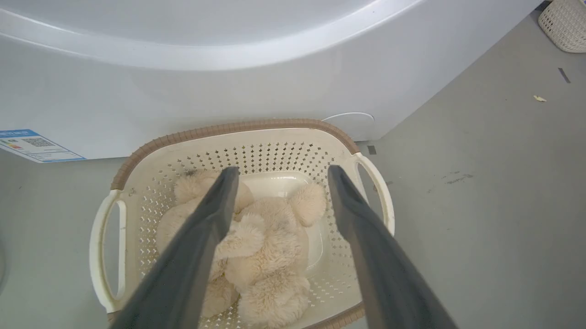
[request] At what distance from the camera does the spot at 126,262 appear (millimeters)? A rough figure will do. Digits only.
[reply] 232
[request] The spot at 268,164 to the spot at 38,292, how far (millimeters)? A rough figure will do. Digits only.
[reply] 399
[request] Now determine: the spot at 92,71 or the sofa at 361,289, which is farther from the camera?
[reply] Not in view.
